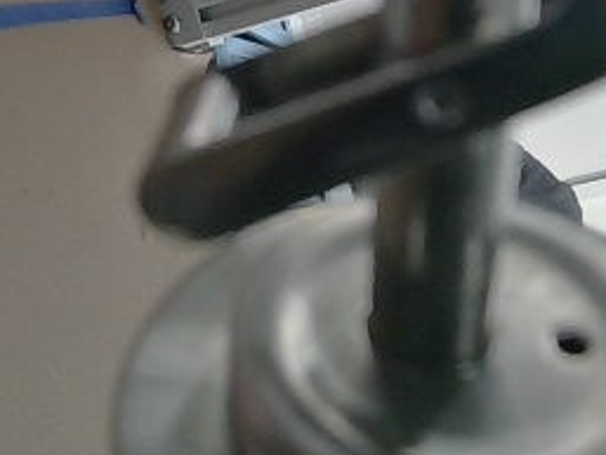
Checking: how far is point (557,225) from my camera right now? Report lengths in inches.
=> 6.6 in.
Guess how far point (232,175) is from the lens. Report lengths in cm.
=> 14.8 cm.
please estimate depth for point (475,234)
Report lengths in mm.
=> 141 mm.
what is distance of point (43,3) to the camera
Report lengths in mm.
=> 501 mm.
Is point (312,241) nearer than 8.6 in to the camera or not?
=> Yes.
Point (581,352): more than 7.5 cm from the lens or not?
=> Yes.
